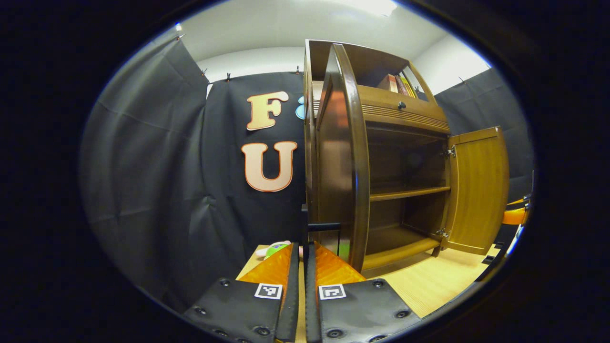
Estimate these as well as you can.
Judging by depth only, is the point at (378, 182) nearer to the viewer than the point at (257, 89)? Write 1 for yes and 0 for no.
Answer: 1
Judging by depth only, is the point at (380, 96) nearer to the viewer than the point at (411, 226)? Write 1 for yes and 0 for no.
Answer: 1
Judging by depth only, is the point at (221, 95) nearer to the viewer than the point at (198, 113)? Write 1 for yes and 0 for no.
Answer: 0
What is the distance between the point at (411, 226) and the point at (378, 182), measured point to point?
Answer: approximately 353 millimeters
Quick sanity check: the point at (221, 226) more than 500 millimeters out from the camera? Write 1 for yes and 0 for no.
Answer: 1
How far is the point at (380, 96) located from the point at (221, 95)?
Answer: approximately 1033 millimeters
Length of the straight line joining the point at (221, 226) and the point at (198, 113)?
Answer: approximately 825 millimeters
